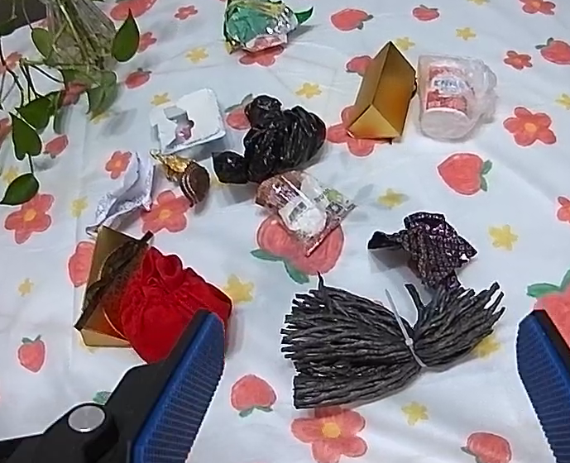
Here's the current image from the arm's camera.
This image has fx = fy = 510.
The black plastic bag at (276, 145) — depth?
455 mm.
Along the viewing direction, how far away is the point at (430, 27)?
566 mm.
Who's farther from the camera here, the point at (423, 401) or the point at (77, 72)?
The point at (77, 72).
